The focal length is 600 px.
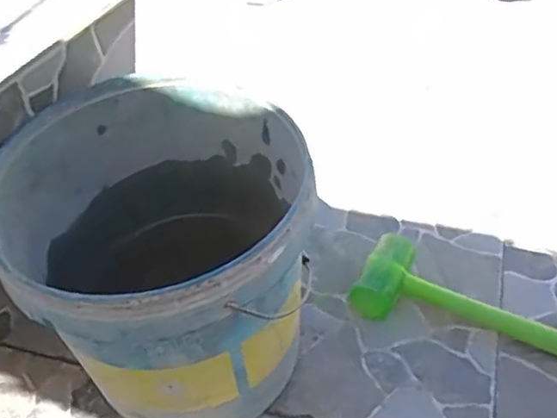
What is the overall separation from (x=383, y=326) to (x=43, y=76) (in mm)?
513

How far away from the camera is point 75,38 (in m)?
0.630

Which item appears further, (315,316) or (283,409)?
(315,316)

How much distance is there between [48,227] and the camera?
26.15 inches

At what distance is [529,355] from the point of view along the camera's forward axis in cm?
76.0

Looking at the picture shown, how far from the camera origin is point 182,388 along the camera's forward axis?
0.585 metres

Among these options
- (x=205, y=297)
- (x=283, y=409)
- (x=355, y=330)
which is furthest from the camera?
(x=355, y=330)

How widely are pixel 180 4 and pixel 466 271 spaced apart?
88.2 centimetres

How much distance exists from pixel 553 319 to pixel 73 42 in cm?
67.2

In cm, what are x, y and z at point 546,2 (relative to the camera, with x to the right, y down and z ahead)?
(58.6, -45.2, 136.3)

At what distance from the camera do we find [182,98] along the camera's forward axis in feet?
2.233

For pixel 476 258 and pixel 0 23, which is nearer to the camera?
pixel 476 258

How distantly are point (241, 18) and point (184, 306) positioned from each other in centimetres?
106.0

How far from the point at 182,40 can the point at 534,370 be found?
101.3 cm

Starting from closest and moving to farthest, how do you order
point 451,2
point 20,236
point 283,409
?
point 20,236 < point 283,409 < point 451,2

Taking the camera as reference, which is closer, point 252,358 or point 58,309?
point 58,309

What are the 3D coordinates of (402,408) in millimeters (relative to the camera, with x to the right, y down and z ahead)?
(149, 240, 722)

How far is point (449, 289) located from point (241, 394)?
1.041 feet

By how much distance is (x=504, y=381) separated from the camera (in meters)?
0.741

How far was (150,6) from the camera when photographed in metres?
1.336

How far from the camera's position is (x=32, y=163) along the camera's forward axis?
0.622 meters

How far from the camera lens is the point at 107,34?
0.679 m

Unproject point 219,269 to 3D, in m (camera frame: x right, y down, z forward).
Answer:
(-0.046, 0.048, 0.472)
